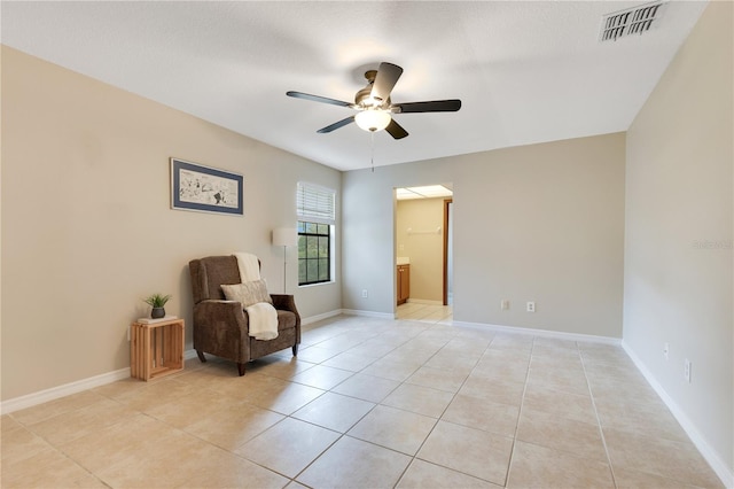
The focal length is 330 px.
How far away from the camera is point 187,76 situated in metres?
2.67

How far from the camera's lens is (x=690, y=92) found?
6.84 feet

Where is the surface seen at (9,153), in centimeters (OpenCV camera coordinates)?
(-252, -64, 231)

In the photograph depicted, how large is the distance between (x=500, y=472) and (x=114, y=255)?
331cm

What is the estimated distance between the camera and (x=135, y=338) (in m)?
2.89

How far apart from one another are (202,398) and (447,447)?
1.85 m

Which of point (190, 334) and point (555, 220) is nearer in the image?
point (190, 334)

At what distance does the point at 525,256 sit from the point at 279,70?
373 centimetres

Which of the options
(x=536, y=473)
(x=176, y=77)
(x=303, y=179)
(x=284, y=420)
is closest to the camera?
(x=536, y=473)

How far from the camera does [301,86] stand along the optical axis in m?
2.82

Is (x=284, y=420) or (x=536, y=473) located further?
(x=284, y=420)

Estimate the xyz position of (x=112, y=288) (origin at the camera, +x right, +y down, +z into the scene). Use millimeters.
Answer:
(-2215, 385, 2852)

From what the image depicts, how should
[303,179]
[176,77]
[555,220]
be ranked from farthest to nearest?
[303,179] > [555,220] > [176,77]

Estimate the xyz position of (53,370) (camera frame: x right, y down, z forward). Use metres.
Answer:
(-2.40, 0.96, 2.50)

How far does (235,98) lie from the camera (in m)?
3.04

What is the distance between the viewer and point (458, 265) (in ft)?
16.0

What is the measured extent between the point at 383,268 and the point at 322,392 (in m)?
3.00

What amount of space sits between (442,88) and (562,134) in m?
2.10

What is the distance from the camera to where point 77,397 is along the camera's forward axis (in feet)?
8.29

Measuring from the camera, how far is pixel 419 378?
115 inches

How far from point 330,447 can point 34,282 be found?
2465 millimetres

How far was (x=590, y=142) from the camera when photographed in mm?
4039

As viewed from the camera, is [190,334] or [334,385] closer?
[334,385]
